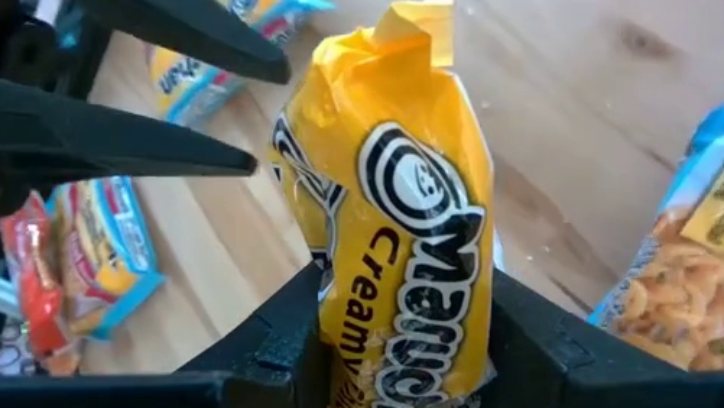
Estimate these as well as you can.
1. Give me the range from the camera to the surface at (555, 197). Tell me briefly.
The distance from the camera to the surface at (555, 197) is 184 millimeters.
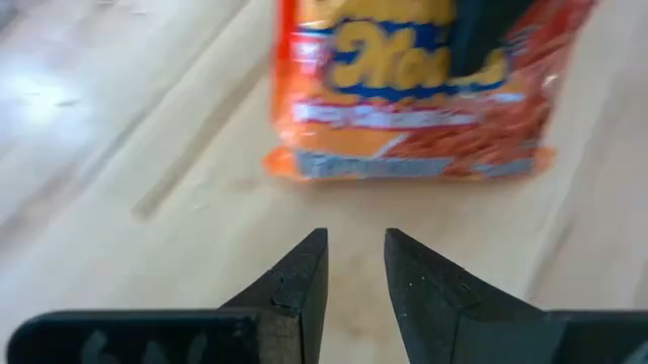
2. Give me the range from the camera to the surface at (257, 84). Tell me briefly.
The distance from the camera to the surface at (257, 84) is 194 millimeters.
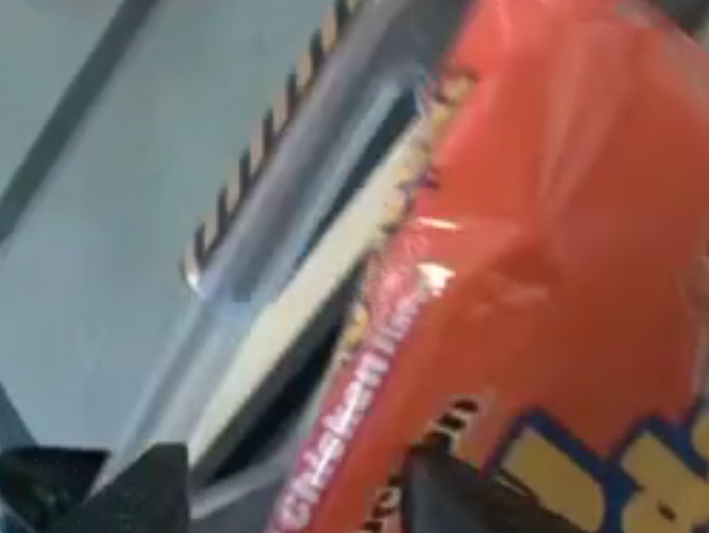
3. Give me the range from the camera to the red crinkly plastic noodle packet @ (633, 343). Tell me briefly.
The distance from the camera to the red crinkly plastic noodle packet @ (633, 343) is 123 millimeters.
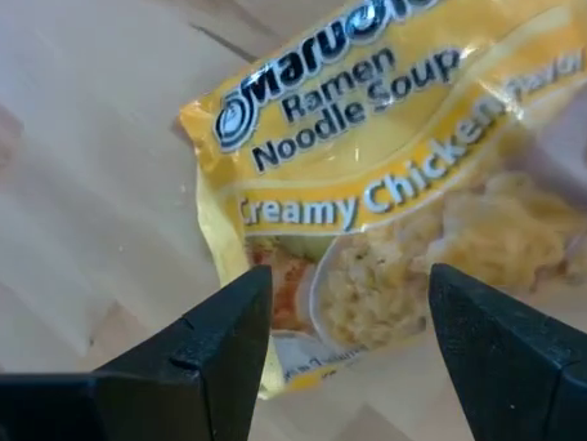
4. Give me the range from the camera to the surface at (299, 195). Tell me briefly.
The distance from the camera to the surface at (299, 195) is 134 millimeters.
